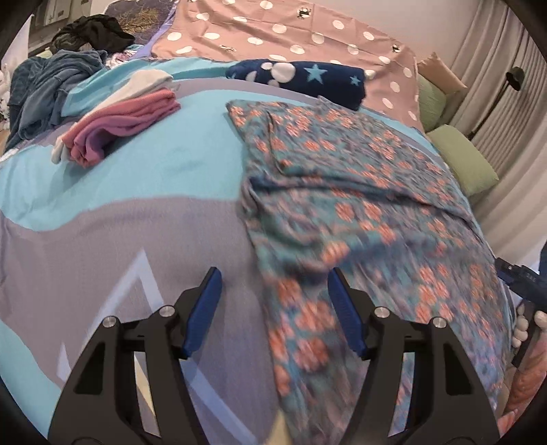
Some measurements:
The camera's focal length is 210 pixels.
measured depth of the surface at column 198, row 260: 12.3 centimeters
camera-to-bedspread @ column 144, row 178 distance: 16.4 centimeters
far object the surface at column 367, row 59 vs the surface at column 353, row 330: the surface at column 367, row 59
